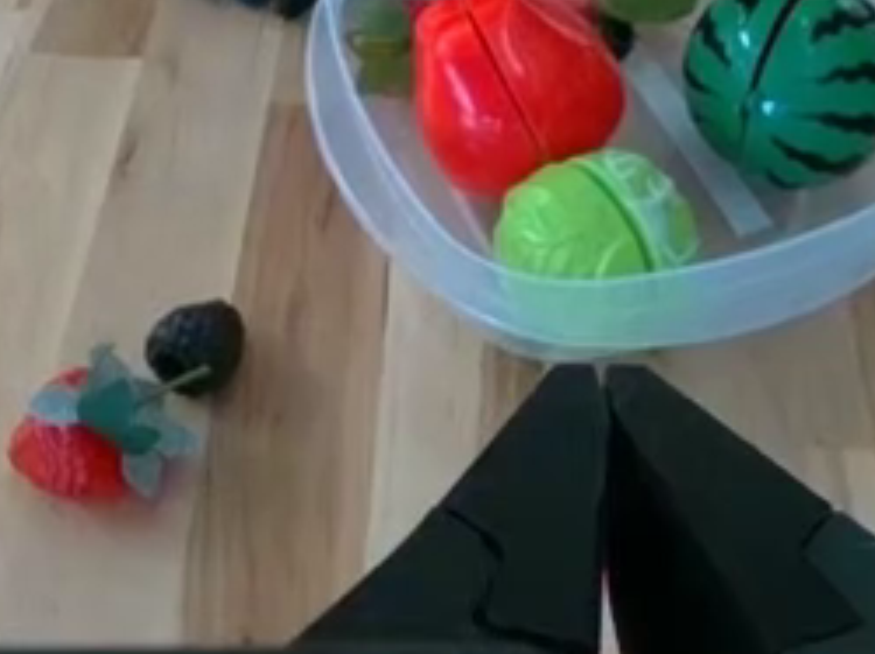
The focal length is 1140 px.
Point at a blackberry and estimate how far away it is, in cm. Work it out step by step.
Pixel: (197, 340)
Edge pixels: (145, 347), (243, 347)
Size in pixels = 243 - 145 = 98 px
Actual size ≈ 2.5 cm
Depth = focal length · actual size / size in pixels = 1140 · 2.5 / 98 = 29.1 cm
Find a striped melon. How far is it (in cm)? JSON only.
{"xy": [796, 75], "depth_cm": 30.1}
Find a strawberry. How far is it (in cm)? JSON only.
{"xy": [89, 438], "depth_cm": 27.4}
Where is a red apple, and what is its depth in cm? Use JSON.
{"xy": [516, 75], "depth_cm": 30.5}
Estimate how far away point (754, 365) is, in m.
0.315
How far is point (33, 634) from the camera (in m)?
0.263
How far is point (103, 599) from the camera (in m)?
0.269
